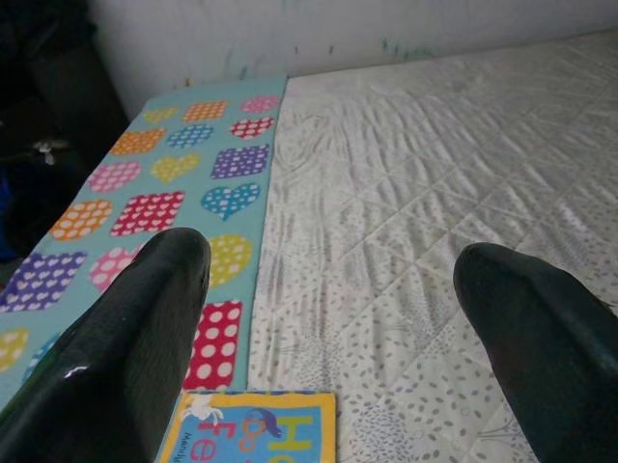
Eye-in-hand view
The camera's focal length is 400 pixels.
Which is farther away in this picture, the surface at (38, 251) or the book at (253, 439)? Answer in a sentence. It would be the surface at (38, 251).
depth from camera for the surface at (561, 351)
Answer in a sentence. The camera is 65 mm from the surface at (561, 351).
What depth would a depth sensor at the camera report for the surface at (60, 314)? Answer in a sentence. It's roughly 641 mm from the lens.
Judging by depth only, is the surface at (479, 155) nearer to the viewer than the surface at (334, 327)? No.
